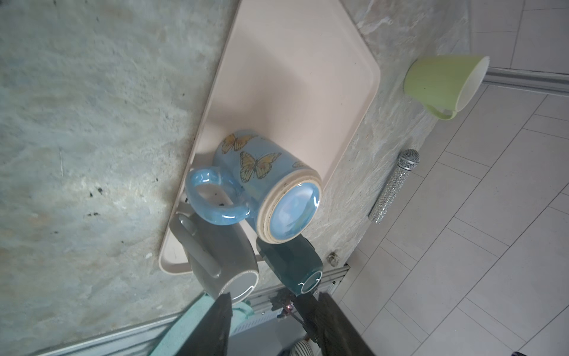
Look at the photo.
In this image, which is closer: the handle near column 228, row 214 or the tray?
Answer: Between the handle near column 228, row 214 and the tray, the one that comes first in depth is the handle.
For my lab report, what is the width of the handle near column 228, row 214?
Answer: The real-world width of the handle near column 228, row 214 is close to 50 mm.
